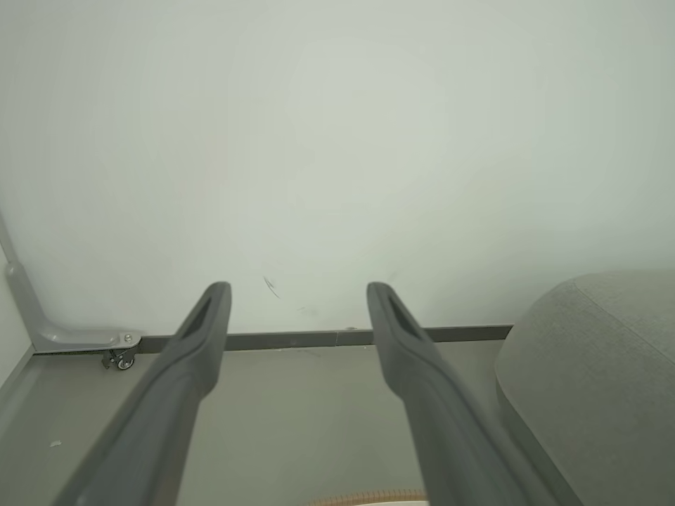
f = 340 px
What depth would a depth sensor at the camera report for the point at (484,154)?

around 27.2 inches

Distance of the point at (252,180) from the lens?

around 24.9 inches

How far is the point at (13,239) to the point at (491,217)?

around 38.0 inches

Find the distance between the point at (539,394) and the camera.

around 21.8 inches

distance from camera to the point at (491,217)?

around 30.1 inches

